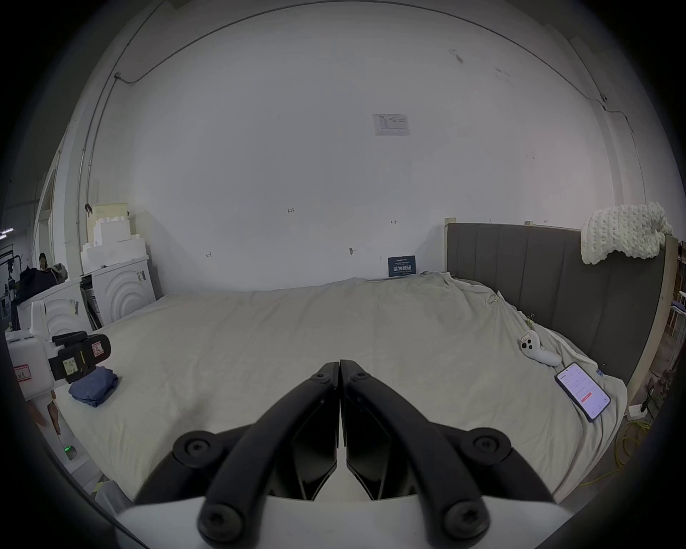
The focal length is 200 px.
I want to know how far pixel x=227, y=276 is from pixel x=221, y=133. (in millimetres)
~1012 millimeters
Which is farther away in this picture, pixel x=478, y=224 or pixel x=280, y=197?
The farther one is pixel x=280, y=197.
Depth estimate for pixel x=227, y=276, please. (in millimetres)
I'd say 1248 millimeters.
For this image, determine the depth of pixel x=308, y=201. (in millimetres)
1147 millimeters or so.
Need depth of pixel x=394, y=262 from the camera. (in millimetres)
Roughly 1231 millimeters from the viewpoint.
camera to pixel x=221, y=133 distance pls
(in millimetres)
It's about 1006 millimeters away.
Compute the norm of the vector from pixel x=478, y=224 to pixel x=394, y=262. (in millimetres)
I'd say 568 millimeters.
